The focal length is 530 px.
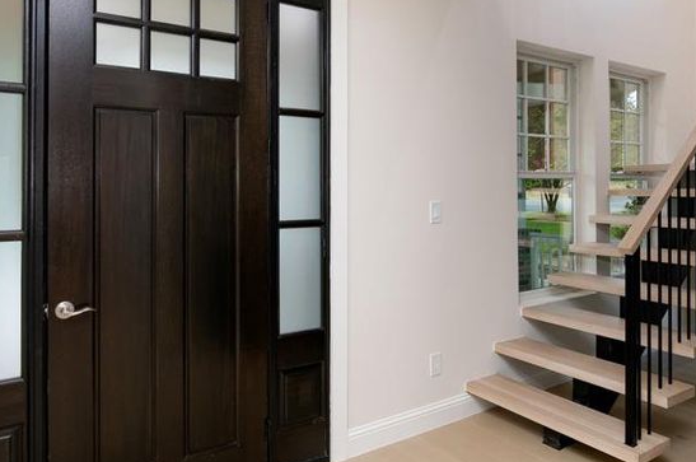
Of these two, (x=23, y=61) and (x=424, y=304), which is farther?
(x=424, y=304)

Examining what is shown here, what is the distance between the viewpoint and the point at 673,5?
4423 millimetres

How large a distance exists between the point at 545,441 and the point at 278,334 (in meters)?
1.57

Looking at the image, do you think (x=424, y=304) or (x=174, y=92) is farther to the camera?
(x=424, y=304)

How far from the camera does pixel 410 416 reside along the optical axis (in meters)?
3.01

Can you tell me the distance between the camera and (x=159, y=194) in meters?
2.21

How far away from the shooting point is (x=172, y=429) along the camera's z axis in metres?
2.33

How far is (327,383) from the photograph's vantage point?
272 cm

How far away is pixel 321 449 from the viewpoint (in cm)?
273

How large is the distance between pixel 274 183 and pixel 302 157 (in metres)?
0.22

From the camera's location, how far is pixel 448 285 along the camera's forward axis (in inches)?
123

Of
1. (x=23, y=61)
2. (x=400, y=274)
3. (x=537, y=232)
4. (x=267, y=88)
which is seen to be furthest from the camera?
(x=537, y=232)

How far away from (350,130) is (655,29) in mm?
3246

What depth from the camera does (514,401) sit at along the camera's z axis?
301 cm

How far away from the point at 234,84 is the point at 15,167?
90cm

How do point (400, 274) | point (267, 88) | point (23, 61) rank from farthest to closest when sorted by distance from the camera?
point (400, 274) > point (267, 88) > point (23, 61)

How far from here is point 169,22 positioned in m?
2.19

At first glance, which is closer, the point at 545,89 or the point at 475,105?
the point at 475,105

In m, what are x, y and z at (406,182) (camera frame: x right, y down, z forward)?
(0.32, -0.27, 2.90)

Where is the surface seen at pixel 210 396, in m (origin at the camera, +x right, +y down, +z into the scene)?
(-0.60, 0.71, 2.41)

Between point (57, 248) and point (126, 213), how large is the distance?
0.89 ft

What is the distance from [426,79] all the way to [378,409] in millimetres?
1815

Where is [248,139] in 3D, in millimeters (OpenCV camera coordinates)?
(-445, -418, 2382)
